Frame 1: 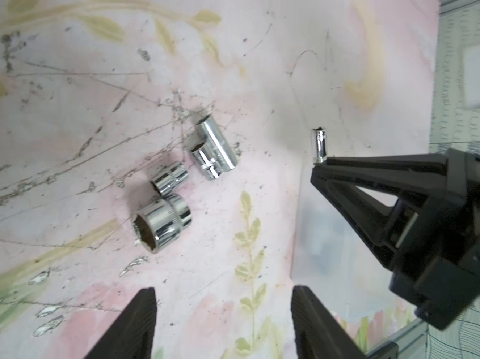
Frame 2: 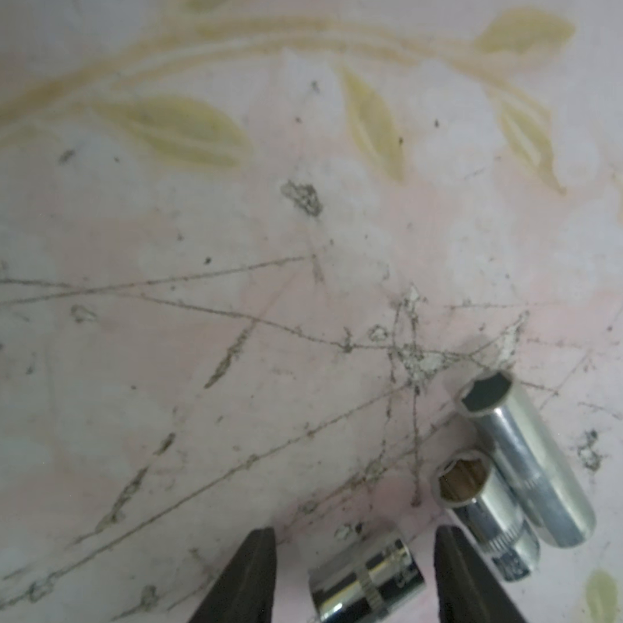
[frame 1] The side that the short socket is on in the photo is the left.
